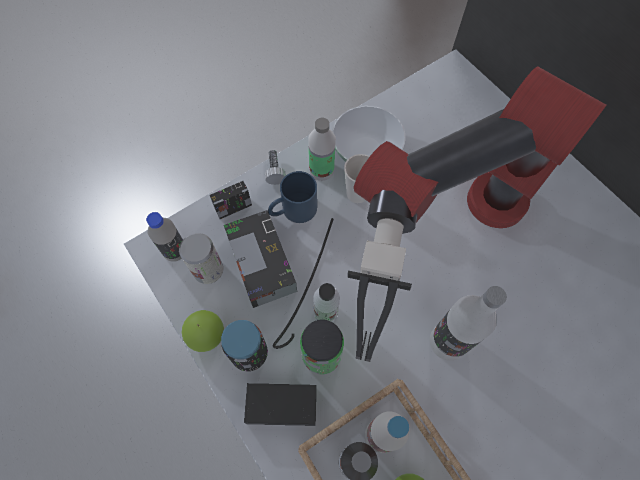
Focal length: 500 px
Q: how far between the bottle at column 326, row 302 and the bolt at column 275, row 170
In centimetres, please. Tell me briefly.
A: Roughly 35.6 cm in a straight line.
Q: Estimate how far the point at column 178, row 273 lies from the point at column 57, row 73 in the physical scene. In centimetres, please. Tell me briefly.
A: About 159.5 cm apart.
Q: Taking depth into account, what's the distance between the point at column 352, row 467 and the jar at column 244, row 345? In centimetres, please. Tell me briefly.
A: 27.0 cm
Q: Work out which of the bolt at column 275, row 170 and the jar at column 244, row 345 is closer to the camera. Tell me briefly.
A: The jar is in front.
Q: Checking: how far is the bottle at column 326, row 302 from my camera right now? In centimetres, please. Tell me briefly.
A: 92.4 cm, roughly.
